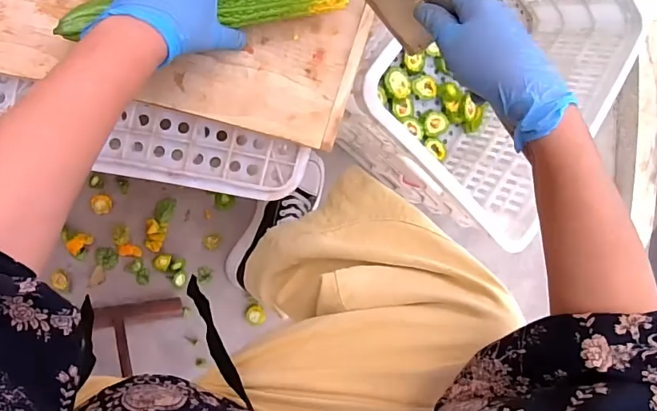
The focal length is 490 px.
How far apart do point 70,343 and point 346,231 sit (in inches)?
17.74

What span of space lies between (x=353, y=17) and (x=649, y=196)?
127.9 centimetres

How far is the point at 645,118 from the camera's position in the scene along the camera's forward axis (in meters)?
1.21

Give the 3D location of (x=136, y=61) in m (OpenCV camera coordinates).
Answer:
(-0.127, -0.101, 0.306)

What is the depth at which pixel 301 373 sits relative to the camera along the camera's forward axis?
449 mm

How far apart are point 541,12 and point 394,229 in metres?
0.66

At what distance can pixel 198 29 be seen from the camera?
0.35m

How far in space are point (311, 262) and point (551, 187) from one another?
0.41 m

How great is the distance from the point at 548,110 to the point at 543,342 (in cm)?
15.4

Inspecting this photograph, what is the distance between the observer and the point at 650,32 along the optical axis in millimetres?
1149

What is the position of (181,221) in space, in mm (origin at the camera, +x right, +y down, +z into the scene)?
(-248, 23, 808)

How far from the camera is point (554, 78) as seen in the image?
0.29 metres

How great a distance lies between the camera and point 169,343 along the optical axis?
2.766 ft

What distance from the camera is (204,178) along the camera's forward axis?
1.613 feet

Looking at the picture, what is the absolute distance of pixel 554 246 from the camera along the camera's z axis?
1.041 feet

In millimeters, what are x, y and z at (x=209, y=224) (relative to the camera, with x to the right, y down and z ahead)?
(-202, 30, 820)

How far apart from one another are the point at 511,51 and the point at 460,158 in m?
0.65

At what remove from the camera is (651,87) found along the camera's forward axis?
3.888 feet
